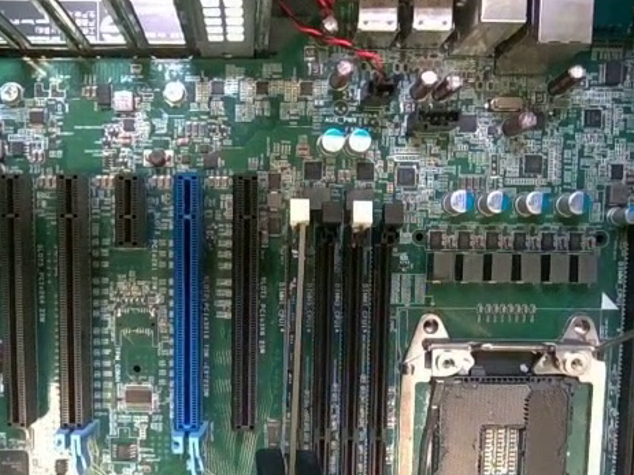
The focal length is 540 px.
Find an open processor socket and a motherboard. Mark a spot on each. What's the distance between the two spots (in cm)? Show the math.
Open processor socket: at (499, 440), depth ≈ 19.9 cm
Motherboard: at (151, 366), depth ≈ 19.9 cm
Offset across the image ≈ 13.2 cm
Depth offset = 19.9 − 19.9 = 0.0 cm
Straight-line distance = √(offset across the image² + depth offset²) = √(13.2² + 0.0²) = 13.2 cm
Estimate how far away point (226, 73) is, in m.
0.191
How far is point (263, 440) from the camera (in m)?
0.200
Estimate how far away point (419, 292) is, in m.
0.196
